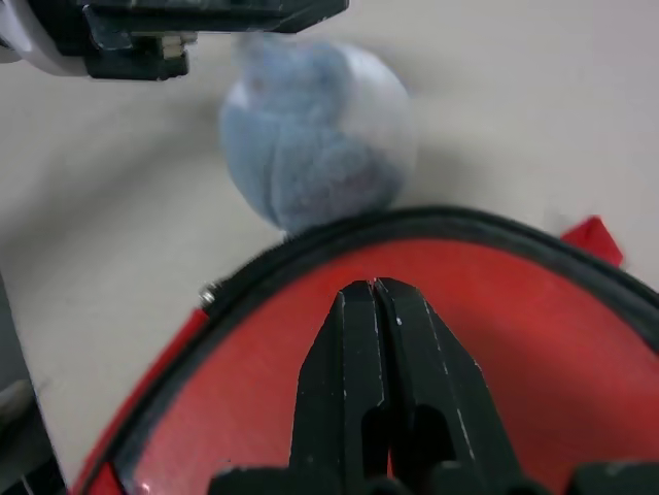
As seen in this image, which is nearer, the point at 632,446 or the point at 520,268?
the point at 632,446

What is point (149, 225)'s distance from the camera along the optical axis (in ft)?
0.67

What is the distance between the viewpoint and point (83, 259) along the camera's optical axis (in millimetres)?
199

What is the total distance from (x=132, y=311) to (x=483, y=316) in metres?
0.14

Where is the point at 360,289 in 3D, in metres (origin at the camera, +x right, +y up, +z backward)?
(0.008, -0.009, -0.089)

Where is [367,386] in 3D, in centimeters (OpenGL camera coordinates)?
(0.7, -2.2, -6.4)

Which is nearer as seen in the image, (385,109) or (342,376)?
(342,376)

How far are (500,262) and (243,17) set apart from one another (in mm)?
124

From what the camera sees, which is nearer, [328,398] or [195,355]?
[328,398]

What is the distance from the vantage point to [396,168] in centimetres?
14.7

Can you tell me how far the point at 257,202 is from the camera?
0.15m

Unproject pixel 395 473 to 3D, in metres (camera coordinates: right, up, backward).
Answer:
(0.012, -0.037, -0.066)

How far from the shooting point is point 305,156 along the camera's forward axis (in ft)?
0.44

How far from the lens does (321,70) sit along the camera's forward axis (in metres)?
0.12

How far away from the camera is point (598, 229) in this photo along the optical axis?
0.505ft

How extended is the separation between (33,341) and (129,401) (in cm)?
6.9

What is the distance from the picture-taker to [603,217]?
162mm

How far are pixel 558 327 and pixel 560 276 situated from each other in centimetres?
1.9

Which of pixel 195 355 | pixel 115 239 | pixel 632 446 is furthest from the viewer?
pixel 115 239

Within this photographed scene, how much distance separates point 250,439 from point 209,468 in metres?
0.01

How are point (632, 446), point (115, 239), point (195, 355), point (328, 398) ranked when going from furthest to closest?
point (115, 239) → point (195, 355) → point (632, 446) → point (328, 398)

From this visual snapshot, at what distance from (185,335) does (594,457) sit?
0.13 meters

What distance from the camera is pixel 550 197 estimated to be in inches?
6.76
